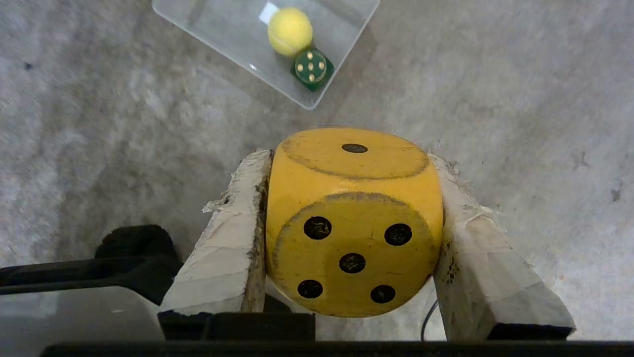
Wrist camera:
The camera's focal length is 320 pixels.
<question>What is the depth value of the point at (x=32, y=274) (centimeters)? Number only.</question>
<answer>34.3</answer>
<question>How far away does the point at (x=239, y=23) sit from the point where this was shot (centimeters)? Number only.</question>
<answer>50.4</answer>
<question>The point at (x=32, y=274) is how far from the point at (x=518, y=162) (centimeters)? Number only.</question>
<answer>67.2</answer>
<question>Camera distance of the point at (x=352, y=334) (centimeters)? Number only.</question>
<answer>57.0</answer>
